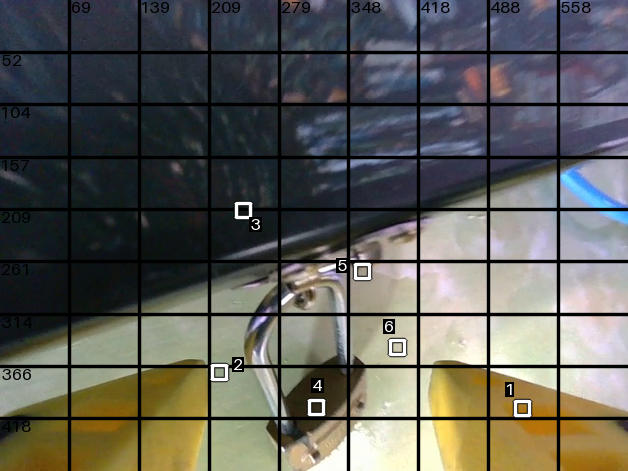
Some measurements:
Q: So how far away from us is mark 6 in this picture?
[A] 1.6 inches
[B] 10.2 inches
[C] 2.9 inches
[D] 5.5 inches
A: D
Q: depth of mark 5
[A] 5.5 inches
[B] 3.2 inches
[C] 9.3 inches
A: A
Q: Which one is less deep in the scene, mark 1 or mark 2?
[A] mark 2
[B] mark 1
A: B
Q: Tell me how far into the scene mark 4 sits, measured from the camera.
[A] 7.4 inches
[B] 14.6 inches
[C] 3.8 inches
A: C
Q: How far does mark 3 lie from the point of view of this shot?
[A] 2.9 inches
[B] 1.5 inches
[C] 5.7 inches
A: B
